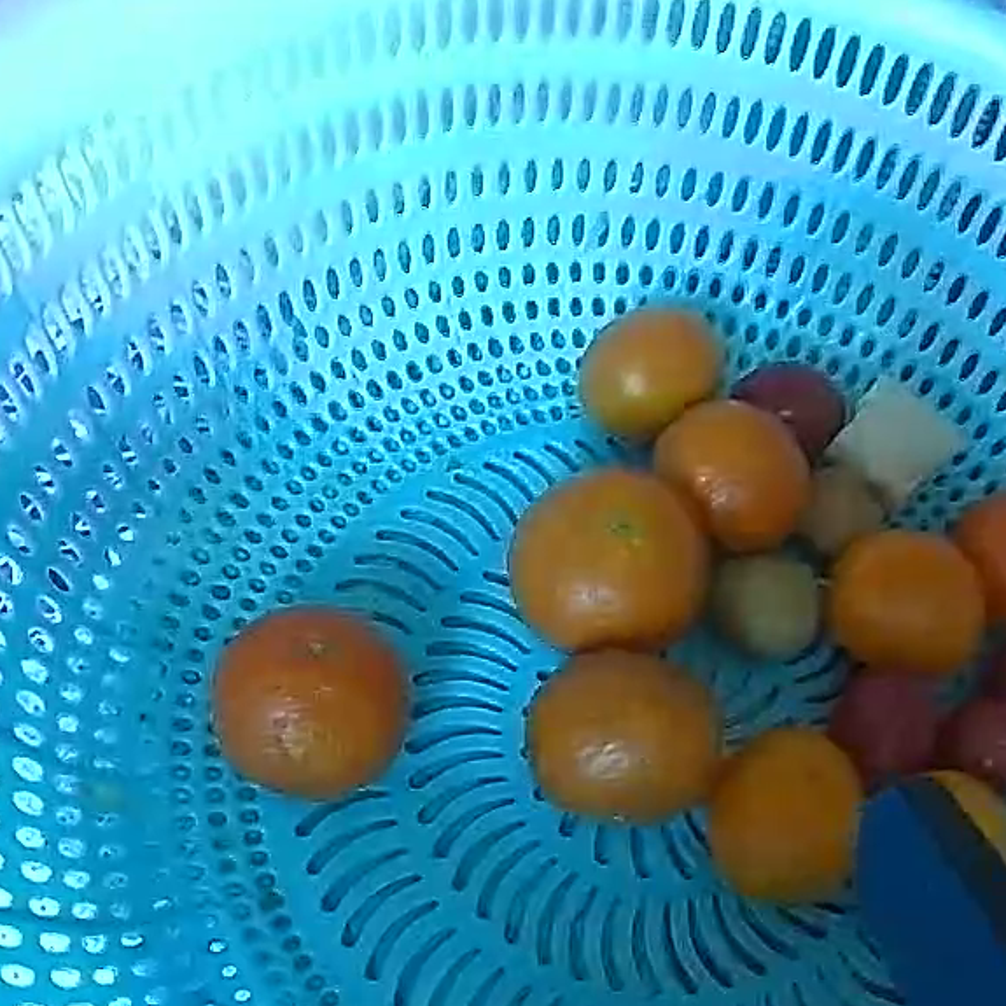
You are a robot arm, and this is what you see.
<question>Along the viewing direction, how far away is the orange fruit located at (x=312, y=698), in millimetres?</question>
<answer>Around 208 millimetres</answer>
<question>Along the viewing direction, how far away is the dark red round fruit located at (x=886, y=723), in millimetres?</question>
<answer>Around 217 millimetres</answer>
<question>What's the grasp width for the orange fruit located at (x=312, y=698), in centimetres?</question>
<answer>Around 3.9 centimetres</answer>
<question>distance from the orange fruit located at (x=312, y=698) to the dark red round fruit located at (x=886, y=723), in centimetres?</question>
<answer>Around 12.6 centimetres</answer>
